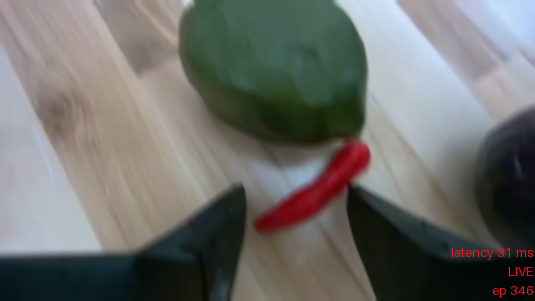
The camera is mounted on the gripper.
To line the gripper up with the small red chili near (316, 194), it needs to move 0.6 cm to the right.
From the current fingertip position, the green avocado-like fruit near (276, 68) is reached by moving 0.9 cm to the left, 5.1 cm up and 1.3 cm back.
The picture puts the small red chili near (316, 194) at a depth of 10.1 cm.
